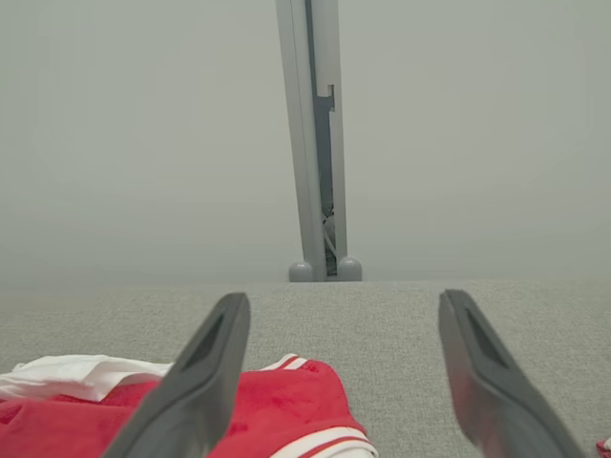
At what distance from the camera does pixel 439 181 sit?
0.680 m

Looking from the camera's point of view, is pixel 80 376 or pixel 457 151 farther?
pixel 457 151

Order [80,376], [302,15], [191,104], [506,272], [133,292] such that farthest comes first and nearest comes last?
[506,272] → [191,104] → [302,15] → [133,292] → [80,376]

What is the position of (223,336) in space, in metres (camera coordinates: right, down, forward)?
(-0.016, 0.021, 0.090)

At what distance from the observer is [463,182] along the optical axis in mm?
676

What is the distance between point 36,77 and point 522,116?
2.157ft

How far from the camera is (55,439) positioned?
19.4 centimetres

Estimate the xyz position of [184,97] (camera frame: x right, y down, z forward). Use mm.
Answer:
(-163, -176, 664)

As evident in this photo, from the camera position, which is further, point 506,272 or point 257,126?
point 506,272

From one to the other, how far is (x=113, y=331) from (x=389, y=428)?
237mm

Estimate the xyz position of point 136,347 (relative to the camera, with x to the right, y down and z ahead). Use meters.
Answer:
(-0.126, 0.089, 0.354)

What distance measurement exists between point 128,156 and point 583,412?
644 mm

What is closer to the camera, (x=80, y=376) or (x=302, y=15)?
(x=80, y=376)

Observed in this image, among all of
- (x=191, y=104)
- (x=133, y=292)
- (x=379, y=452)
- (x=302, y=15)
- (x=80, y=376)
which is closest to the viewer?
(x=80, y=376)

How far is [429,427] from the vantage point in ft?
0.845

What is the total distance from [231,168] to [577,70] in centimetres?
48.3

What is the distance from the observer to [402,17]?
0.600m

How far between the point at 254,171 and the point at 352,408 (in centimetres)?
47.3

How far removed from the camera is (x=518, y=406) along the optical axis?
71mm

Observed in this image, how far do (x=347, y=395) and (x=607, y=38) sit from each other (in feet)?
1.886

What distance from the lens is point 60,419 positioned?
0.654 feet

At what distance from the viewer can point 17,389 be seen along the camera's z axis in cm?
21.5

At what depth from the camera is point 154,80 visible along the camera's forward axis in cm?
65.8
